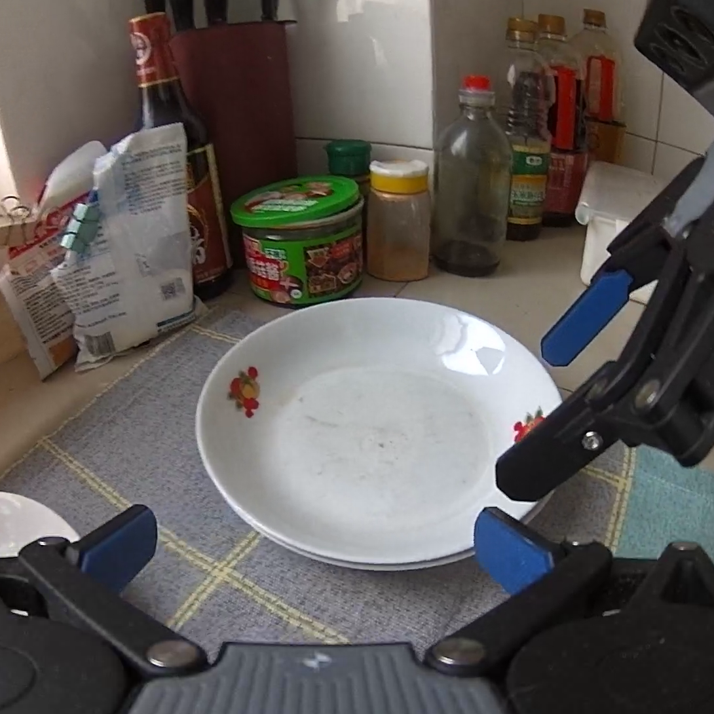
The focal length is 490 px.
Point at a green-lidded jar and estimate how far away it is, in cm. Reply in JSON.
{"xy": [301, 227], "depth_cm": 33.4}
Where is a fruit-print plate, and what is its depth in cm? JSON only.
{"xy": [356, 428], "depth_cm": 26.1}
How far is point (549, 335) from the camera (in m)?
0.216
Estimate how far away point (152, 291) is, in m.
0.333
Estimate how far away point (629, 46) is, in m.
0.471
